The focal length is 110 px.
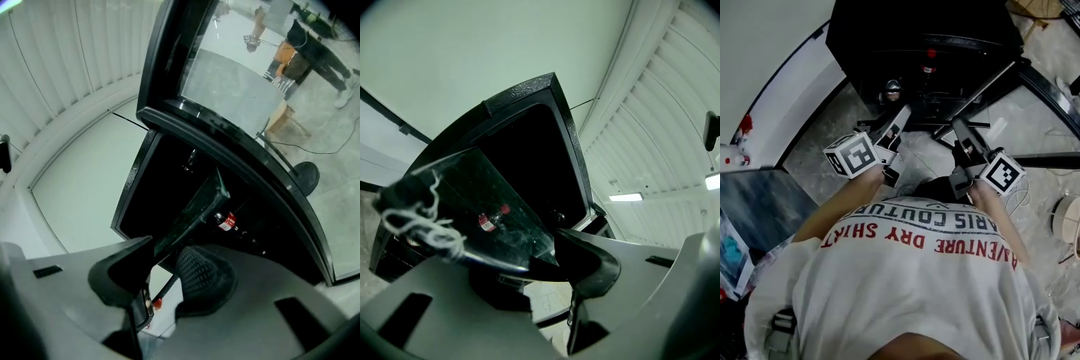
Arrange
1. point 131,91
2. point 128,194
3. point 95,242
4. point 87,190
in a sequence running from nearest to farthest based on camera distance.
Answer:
1. point 128,194
2. point 95,242
3. point 87,190
4. point 131,91

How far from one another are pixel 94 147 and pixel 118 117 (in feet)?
2.020

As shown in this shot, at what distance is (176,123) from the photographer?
11.9cm

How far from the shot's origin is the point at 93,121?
114.2 cm

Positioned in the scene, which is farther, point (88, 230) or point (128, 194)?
point (88, 230)

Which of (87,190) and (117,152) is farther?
(117,152)

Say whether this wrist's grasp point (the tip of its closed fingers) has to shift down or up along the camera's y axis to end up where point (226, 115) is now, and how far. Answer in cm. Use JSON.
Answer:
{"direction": "up", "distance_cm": 13.7}

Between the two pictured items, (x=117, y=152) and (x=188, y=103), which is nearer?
(x=188, y=103)

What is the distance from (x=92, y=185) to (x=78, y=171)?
0.945 ft

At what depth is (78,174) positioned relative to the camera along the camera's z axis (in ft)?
2.864

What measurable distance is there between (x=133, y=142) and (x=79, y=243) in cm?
126.1

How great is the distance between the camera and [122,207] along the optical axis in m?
0.256

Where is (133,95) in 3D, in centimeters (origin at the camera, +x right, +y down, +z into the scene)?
(-80.4, -156.1, 151.3)

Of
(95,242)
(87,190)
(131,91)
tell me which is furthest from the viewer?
(131,91)

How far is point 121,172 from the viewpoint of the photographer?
1.010m

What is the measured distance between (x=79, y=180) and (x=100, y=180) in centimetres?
27.5

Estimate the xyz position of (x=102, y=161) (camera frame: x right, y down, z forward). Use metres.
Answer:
(-0.871, -0.218, 1.000)

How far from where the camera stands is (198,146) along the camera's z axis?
12.3 cm

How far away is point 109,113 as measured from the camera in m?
1.285

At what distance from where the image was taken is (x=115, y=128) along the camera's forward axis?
3.927 feet

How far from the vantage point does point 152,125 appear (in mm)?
172

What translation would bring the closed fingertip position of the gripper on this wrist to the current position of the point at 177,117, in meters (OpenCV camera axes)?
(0.019, -0.132, 0.017)

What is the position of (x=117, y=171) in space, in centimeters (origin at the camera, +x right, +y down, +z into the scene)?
(-66.4, -8.9, 100.2)

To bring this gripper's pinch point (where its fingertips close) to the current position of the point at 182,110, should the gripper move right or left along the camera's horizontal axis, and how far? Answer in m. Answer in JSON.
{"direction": "right", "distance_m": 0.026}

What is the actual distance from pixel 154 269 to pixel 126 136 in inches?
60.05

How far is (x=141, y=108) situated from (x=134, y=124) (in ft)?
4.792

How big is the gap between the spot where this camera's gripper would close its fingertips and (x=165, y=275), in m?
1.083
